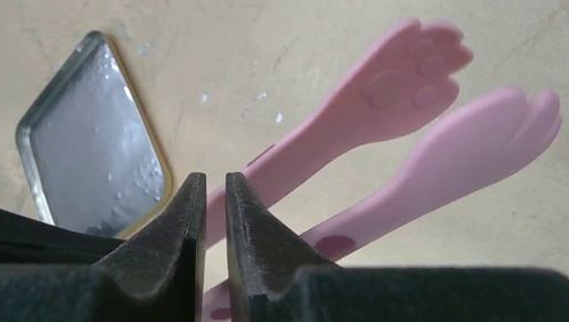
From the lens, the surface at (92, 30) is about 0.433 m away.
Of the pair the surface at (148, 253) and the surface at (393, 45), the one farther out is the surface at (393, 45).
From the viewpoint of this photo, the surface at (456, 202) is 0.281 m away.
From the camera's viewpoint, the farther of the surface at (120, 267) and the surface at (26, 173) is the surface at (26, 173).
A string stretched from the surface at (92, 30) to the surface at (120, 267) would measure 0.415 m.
